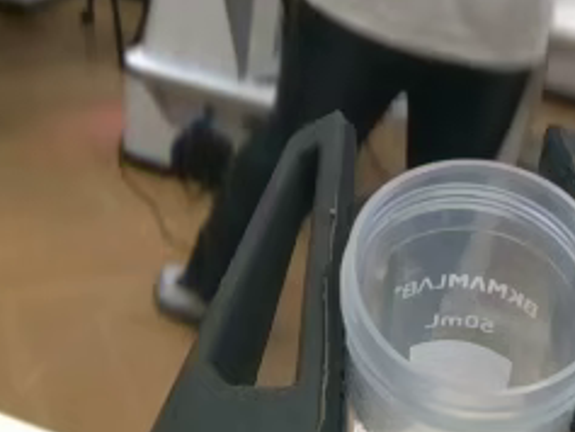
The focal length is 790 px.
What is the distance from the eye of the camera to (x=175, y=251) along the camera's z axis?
1.869 m

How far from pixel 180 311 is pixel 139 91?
0.726 m

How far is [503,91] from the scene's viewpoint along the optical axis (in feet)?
3.859

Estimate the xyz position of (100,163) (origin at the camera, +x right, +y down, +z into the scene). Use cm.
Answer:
(-49.3, -14.2, 219.3)

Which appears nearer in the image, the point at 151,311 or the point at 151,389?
the point at 151,389

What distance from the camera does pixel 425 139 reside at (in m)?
1.257

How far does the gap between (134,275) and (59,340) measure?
10.07 inches

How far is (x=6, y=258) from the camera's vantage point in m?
1.789

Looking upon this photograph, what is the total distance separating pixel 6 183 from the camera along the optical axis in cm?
206.7

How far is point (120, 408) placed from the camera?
1.432 meters

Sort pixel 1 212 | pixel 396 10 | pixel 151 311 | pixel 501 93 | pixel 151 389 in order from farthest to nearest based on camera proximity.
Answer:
pixel 1 212 → pixel 151 311 → pixel 151 389 → pixel 501 93 → pixel 396 10

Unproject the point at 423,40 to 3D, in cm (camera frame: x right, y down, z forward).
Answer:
(19.0, -24.4, 107.3)

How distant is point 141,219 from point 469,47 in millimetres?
1117

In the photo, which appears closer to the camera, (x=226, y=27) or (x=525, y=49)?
(x=525, y=49)

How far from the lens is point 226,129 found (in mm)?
2055

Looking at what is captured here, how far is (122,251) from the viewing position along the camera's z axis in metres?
1.849

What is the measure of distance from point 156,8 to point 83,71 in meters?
0.778
